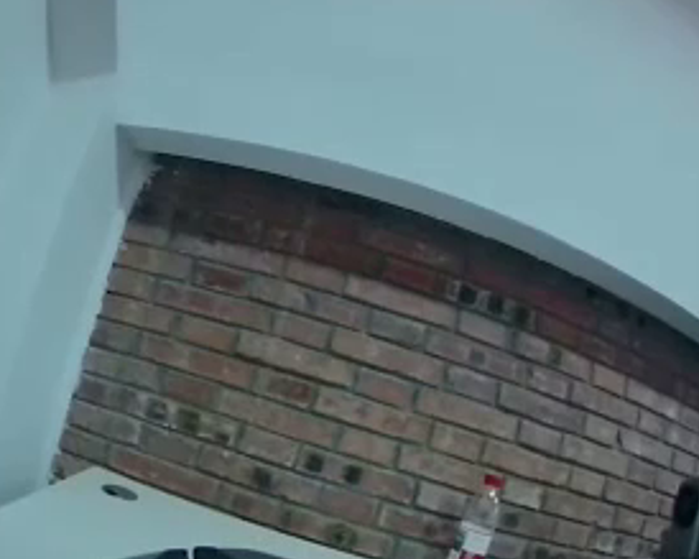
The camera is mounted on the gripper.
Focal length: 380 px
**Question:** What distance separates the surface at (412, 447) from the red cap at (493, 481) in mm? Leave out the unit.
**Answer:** 162

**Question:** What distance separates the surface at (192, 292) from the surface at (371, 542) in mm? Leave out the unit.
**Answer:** 609

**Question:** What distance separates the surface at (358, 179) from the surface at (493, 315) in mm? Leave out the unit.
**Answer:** 392

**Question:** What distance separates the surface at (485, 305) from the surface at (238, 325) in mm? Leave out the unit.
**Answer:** 516

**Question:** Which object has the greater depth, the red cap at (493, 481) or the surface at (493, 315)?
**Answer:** surface at (493, 315)

